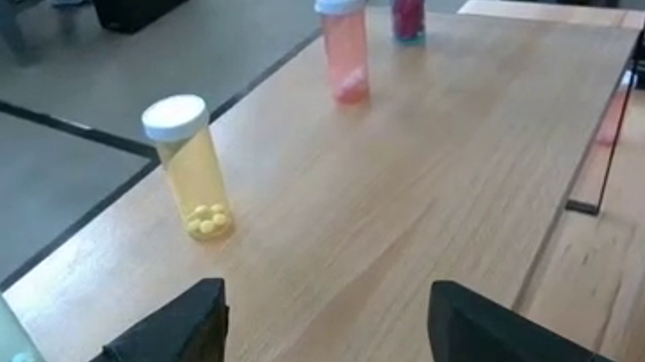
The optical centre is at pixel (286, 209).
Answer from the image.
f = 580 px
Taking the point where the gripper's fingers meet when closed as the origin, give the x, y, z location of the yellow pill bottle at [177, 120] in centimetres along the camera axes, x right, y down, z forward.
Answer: (-5.3, -5.4, 11.9)
